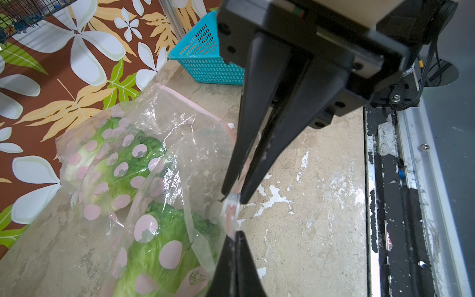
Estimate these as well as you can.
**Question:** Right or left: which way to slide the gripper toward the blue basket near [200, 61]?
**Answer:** left

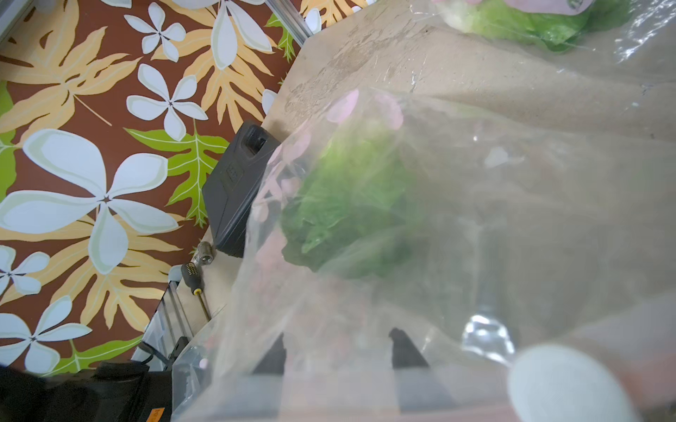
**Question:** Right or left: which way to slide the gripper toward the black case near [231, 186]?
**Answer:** left

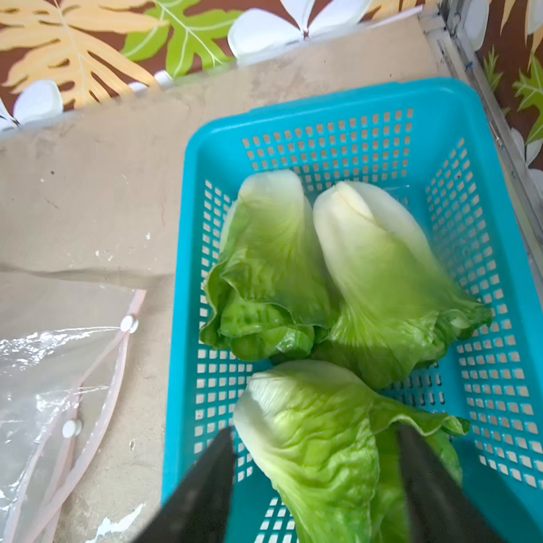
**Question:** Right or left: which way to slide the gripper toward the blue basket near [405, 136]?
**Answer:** right

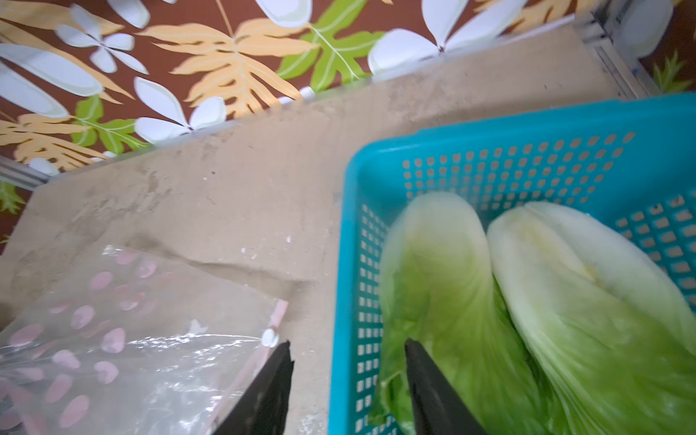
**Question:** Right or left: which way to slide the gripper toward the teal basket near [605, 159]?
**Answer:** right

